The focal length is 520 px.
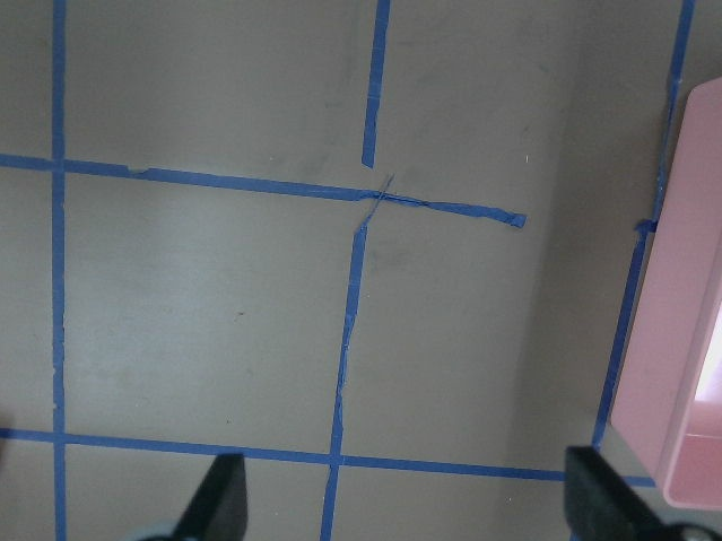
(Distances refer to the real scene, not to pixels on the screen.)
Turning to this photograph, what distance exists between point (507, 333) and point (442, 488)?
15.7 cm

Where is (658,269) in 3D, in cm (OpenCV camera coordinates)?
(24.1, -0.1, 42.5)

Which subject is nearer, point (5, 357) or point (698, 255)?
point (698, 255)

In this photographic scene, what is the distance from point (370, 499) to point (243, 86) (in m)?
0.374

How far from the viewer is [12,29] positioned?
1.280 feet

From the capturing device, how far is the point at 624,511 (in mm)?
112

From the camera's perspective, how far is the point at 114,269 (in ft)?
1.410

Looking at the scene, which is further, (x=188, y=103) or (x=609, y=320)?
(x=609, y=320)

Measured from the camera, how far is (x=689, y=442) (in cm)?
47.2

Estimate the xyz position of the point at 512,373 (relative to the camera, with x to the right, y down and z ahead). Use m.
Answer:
(0.133, 0.090, 0.460)

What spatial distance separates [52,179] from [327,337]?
25.3 cm

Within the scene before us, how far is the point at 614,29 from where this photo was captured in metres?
0.404

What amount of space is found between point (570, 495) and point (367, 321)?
0.309 metres

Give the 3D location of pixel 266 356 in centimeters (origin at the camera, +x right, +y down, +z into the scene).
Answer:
(-8.1, 7.4, 44.9)

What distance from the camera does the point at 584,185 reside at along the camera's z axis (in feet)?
1.404

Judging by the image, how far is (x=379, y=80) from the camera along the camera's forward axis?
40.6 cm

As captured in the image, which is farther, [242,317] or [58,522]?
[58,522]

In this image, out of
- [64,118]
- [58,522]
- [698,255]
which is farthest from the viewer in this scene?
[58,522]

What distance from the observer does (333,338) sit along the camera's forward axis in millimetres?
448

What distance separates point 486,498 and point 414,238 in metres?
0.253

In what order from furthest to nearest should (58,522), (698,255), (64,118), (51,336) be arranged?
(58,522), (51,336), (64,118), (698,255)

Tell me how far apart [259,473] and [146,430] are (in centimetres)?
10.6

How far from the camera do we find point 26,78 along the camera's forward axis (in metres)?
0.398
